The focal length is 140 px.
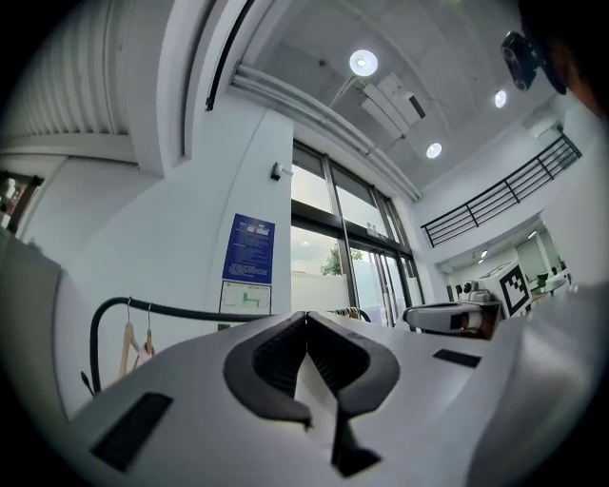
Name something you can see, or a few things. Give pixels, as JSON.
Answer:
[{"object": "rail", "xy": [162, 309]}]

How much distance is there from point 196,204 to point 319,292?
1.352m

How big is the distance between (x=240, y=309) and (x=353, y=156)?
375.5 centimetres

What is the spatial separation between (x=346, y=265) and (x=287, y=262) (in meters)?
1.036

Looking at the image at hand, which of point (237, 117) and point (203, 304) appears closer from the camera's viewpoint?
point (203, 304)

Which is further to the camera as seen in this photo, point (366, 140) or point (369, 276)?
point (366, 140)

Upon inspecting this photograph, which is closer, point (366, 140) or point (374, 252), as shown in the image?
point (374, 252)

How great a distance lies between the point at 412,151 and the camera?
360.3cm

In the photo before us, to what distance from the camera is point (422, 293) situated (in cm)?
295.8

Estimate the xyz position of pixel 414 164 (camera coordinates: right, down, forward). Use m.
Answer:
(3.862, -2.791, 3.977)

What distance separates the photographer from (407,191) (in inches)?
169.72

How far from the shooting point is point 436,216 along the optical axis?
3.920 metres

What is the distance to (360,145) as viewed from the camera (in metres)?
2.886

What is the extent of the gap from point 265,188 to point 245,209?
1.001ft

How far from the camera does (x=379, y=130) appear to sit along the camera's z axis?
3082mm

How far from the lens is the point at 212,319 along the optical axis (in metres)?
0.328

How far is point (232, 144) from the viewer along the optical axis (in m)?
1.198

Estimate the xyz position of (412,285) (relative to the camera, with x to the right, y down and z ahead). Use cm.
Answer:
(253.5, 101.6, 285.8)
